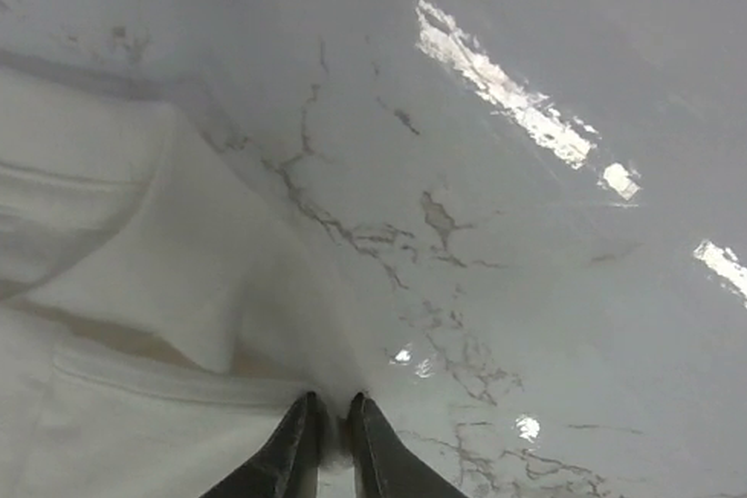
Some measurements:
- For the white cloth at (31, 208), what's the left/right correction for the gripper? Round it.
- Looks like 6cm left.
- From the fingertips, how far forward (along the gripper axis) is the white cloth at (31, 208)? Round it.
- 2cm.
